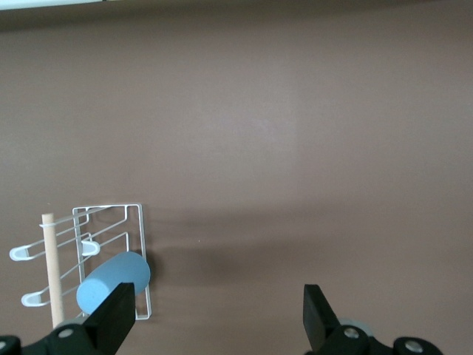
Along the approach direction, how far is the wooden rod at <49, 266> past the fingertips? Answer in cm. 21.1 cm
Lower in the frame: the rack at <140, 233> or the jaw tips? The jaw tips
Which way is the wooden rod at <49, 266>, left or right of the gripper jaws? Left
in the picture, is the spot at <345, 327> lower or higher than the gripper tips Lower
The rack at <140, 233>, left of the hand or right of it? Left
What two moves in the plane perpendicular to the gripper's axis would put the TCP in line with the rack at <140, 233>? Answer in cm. Left 17.9 cm, then down 7.2 cm
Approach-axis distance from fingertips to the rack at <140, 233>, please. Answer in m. 0.380 m
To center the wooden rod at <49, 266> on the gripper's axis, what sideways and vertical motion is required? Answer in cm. Left 24.5 cm, then down 7.2 cm
